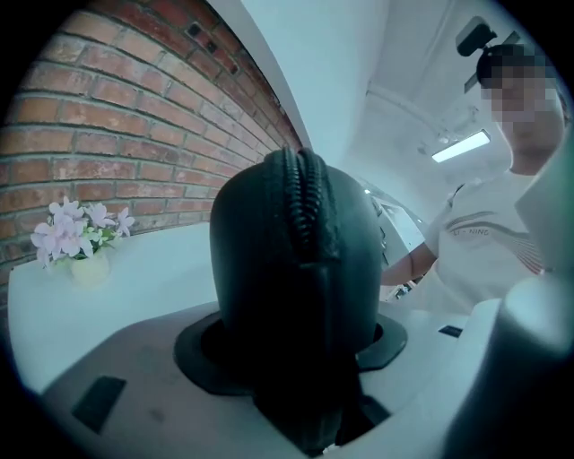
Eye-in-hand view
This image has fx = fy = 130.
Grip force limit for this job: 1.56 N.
Any idea how far the spot at pixel column 364, row 131 is from the case at column 287, row 261? I need it in centimetres.
roughly 343.5 centimetres
Let me check the distance from the spot at pixel column 348, row 273 to the spot at pixel column 222, row 167. I need it in centimetres.
roughly 63.4 centimetres
10 centimetres — is the case at column 287, row 261 closer than that to the camera?
yes
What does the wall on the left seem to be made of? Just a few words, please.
Reddish bricks with mortar
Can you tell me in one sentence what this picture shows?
A fisheye view shows a dark zippered case up close, with a potted flower on a white surface by a brick wall on the left and a person in a white shirt on the right.
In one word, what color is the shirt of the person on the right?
White
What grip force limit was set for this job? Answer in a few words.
1.56 N
